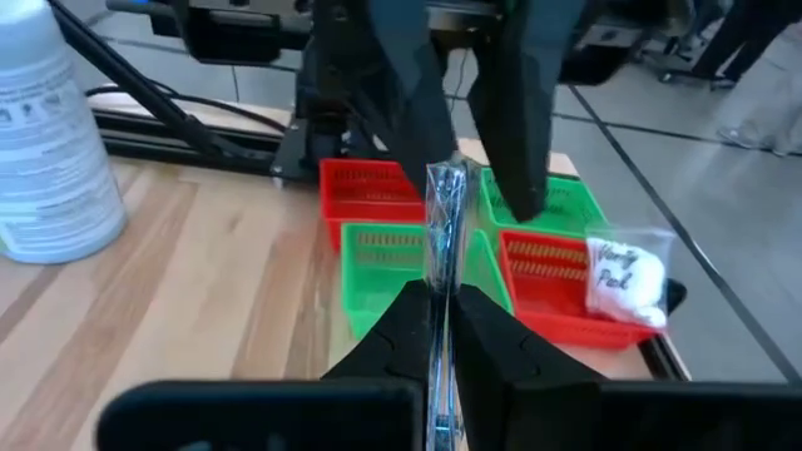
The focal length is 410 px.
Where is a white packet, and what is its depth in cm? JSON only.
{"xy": [628, 251], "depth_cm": 40.1}
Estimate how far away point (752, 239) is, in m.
2.339
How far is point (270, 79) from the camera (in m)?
2.853
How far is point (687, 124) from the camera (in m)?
3.483
